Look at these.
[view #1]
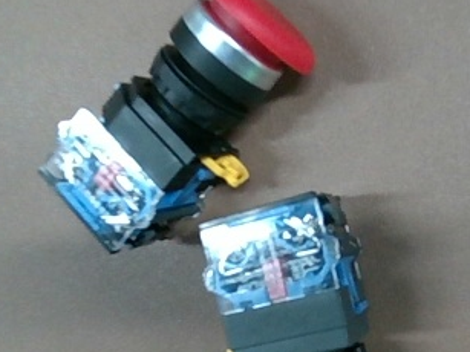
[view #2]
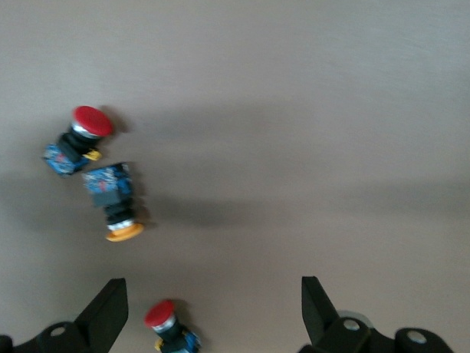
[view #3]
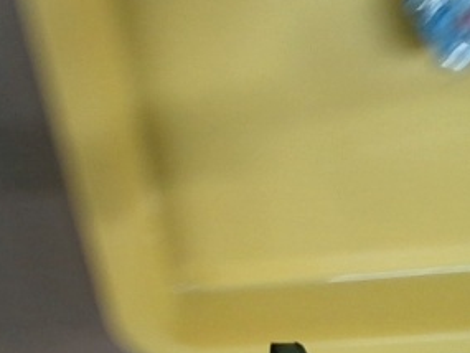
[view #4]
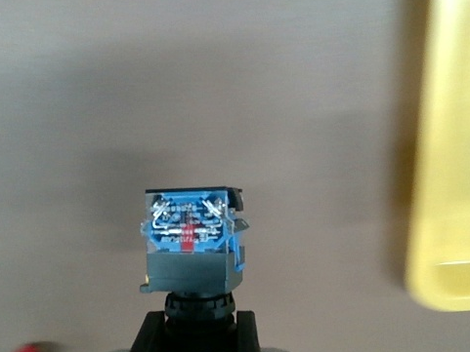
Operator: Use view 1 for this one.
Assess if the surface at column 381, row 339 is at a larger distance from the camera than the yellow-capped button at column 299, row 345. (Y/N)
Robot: Y.
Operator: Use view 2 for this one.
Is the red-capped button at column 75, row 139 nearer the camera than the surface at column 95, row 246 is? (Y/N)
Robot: Y.
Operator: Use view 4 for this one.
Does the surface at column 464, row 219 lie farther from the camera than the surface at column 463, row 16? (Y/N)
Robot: Y.
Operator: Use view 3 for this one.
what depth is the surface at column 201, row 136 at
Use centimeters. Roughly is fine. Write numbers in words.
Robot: Twenty-seven centimetres.
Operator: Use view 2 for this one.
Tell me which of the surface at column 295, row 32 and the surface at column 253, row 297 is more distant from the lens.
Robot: The surface at column 253, row 297.
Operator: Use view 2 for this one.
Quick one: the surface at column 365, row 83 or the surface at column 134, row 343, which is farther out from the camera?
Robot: The surface at column 134, row 343.
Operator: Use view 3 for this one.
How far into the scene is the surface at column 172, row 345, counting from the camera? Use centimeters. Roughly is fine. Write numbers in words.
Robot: Thirty centimetres.
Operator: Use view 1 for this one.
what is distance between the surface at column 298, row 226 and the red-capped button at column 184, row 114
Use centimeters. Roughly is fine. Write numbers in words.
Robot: Four centimetres.
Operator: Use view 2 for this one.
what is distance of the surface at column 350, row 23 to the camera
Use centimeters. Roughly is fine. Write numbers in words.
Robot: Twenty-four centimetres.
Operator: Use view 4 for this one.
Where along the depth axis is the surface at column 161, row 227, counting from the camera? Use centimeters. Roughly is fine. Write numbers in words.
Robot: Fourteen centimetres.
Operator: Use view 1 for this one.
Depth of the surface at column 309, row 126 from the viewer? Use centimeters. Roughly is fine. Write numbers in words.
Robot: Seventeen centimetres.
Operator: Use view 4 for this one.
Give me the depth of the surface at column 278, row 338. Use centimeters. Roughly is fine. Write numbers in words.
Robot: Thirty-four centimetres.
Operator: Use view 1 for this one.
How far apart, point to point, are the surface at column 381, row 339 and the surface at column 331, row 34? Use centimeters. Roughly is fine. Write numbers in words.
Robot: Nine centimetres.
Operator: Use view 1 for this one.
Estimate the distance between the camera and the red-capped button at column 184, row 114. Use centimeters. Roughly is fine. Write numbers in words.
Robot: Sixteen centimetres.
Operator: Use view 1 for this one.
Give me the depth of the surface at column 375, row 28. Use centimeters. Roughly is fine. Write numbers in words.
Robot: Seventeen centimetres.
